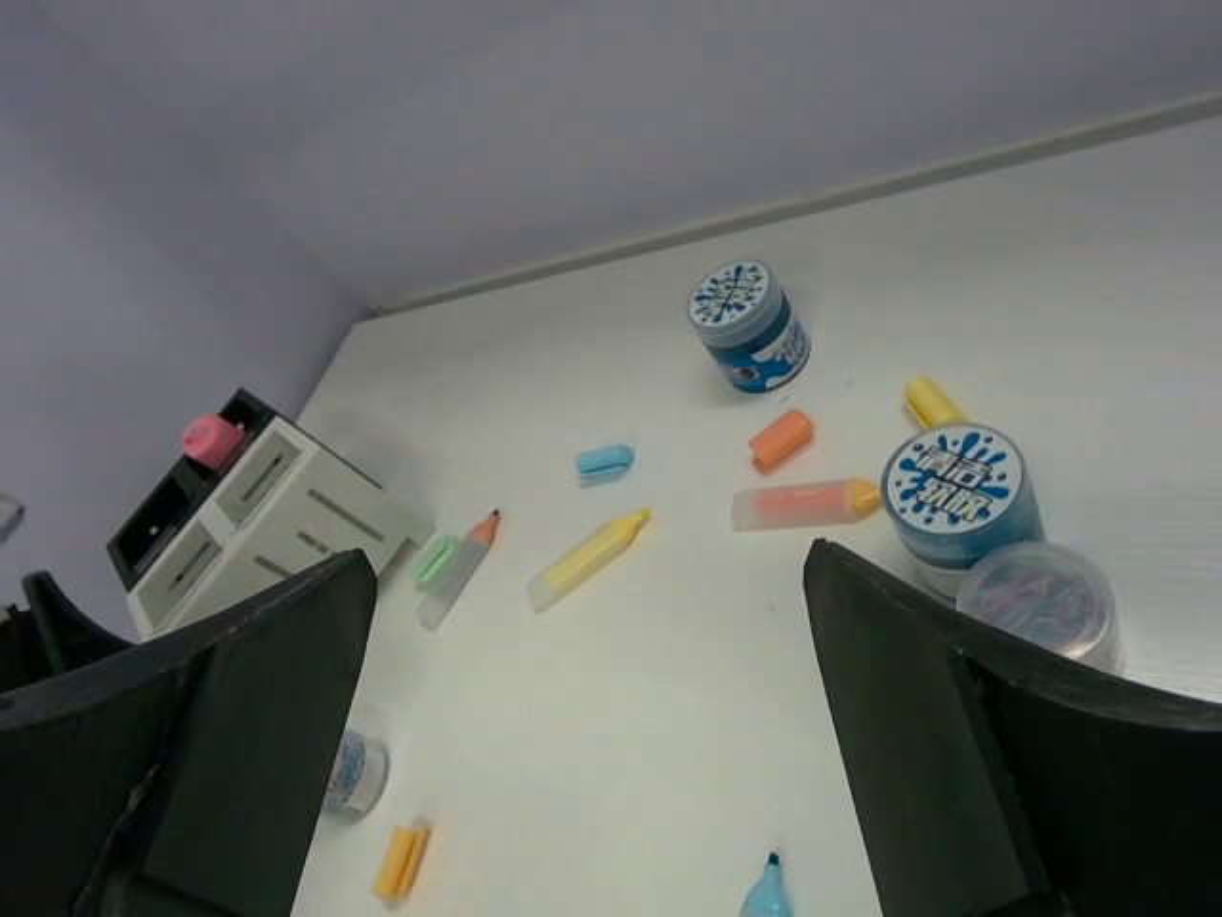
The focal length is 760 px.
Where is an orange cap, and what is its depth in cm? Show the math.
Location: (791, 430)
Endpoints: (755, 460), (807, 418)
Size in pixels = sqrt((807 - 755)^2 + (460 - 418)^2) = 67 px
Physical size: about 4.2 cm
Distance = focal length * physical size / size in pixels = 760 * 4.2 / 67 = 47.6 cm
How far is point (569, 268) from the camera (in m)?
0.808
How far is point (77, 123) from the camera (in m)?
0.760
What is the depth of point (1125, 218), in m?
0.453
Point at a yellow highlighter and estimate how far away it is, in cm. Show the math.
Location: (608, 543)
Endpoints: (532, 599), (649, 511)
Size in pixels = sqrt((649 - 532)^2 + (599 - 511)^2) = 146 px
Physical size: about 10.5 cm
Distance = focal length * physical size / size in pixels = 760 * 10.5 / 146 = 54.7 cm
